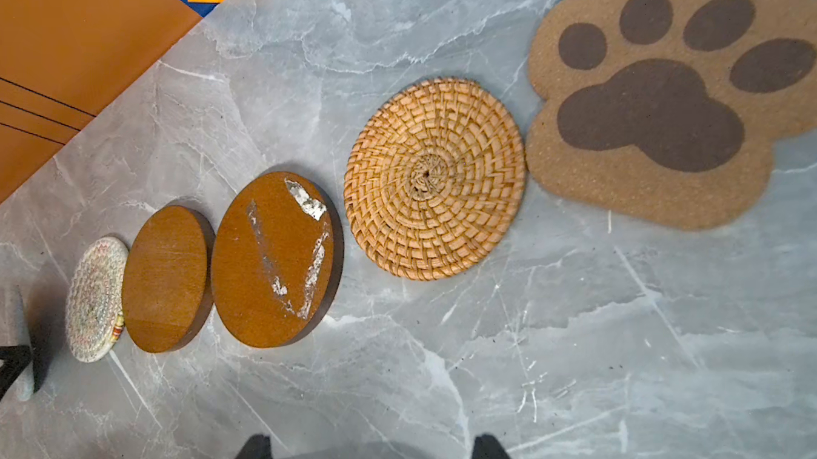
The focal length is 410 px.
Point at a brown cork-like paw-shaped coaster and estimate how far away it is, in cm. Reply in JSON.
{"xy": [688, 64], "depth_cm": 17.1}
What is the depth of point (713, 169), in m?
0.162
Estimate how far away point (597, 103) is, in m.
0.187
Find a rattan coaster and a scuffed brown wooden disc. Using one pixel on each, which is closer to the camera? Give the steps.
Rattan coaster: pixel (434, 185), depth ≈ 22.3 cm
Scuffed brown wooden disc: pixel (167, 299), depth ≈ 31.4 cm
Compare the depths: 22.3 < 31.4
Closer: rattan coaster
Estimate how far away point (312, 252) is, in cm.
25.0
